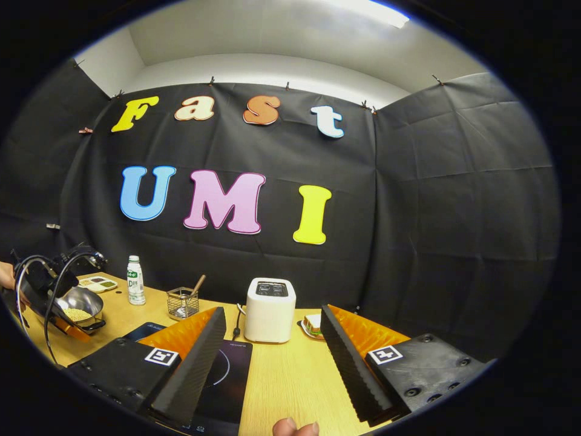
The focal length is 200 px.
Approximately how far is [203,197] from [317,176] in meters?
0.577

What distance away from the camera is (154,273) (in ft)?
2.523

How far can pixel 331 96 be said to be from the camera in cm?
111.2

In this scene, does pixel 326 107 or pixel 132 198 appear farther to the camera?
pixel 326 107

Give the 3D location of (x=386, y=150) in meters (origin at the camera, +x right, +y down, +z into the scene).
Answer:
(0.599, -0.470, 1.033)

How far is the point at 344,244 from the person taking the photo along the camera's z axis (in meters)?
0.972

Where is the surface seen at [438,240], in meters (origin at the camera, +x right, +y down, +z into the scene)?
(0.677, 0.109, 0.691)

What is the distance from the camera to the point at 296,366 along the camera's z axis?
32.2 centimetres

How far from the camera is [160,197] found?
2.638ft

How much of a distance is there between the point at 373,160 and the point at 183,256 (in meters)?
1.218

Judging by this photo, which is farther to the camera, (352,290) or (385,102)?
(385,102)

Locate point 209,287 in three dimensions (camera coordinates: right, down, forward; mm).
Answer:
(-387, 384, 825)

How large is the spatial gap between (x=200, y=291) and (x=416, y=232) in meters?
1.100

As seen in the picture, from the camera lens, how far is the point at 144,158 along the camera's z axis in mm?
762

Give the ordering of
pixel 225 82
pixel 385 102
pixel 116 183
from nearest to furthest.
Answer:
pixel 116 183 < pixel 225 82 < pixel 385 102

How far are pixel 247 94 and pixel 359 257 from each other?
1.287 meters

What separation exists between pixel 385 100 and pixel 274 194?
1755mm

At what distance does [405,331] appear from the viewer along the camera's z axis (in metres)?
0.670

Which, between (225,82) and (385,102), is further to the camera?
(385,102)

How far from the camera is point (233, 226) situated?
0.868m

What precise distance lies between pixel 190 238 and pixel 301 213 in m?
0.546

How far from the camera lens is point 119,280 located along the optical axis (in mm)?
634

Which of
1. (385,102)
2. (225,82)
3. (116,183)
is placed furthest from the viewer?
(385,102)
